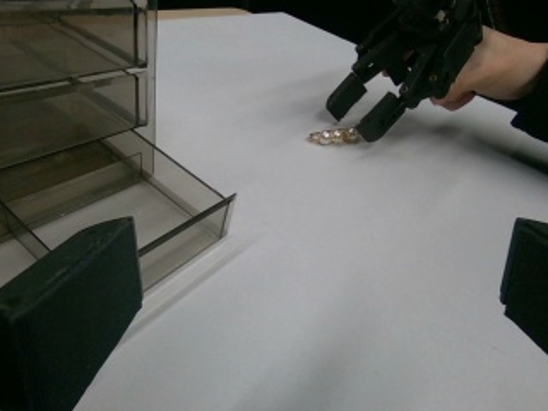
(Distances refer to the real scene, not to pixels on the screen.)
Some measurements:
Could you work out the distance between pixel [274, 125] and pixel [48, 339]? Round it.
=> 11 inches
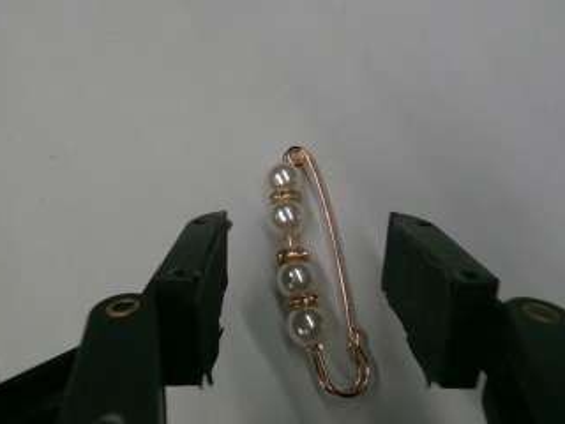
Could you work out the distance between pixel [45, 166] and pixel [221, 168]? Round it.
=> 3 inches
